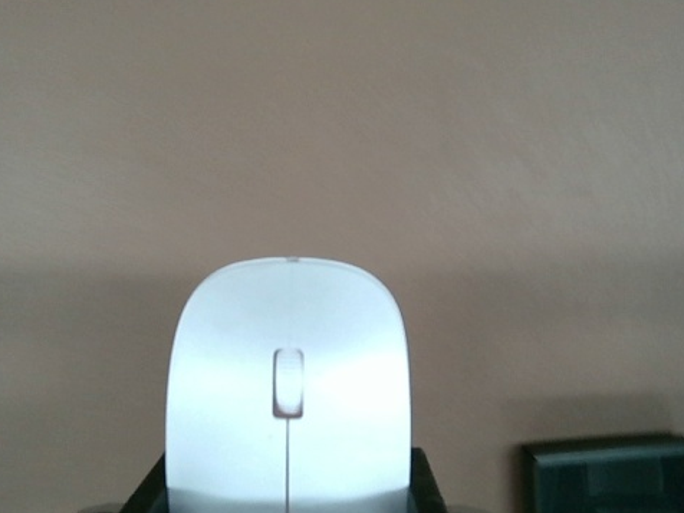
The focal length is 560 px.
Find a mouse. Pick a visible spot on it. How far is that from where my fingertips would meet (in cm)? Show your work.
Where the fingertips would meet: pixel (294, 495), depth ≈ 16.4 cm
Mouse: pixel (288, 414), depth ≈ 12.5 cm
Ahead = object depth - fingertip depth = 12.5 - 16.4 = -3.9 cm
Right of the fingertips ≈ 0.1 cm
Down from the fingertips ≈ -3.3 cm
Total distance = √(ahead² + right² + down²) = √((-3.9)² + 0.1² + (-3.3)²) = 5.1 cm
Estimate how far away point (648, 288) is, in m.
0.24
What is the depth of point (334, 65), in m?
0.23
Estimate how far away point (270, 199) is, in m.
0.24
